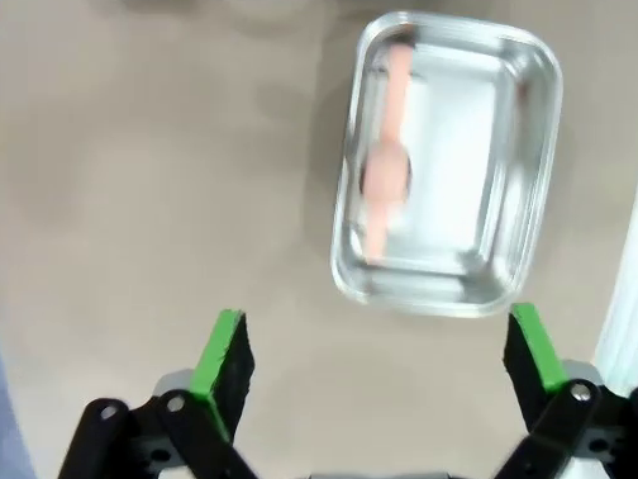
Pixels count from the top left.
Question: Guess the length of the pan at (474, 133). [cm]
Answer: 18.7 cm

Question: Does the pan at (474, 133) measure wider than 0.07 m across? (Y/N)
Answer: Y

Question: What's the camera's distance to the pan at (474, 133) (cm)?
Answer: 32.8 cm

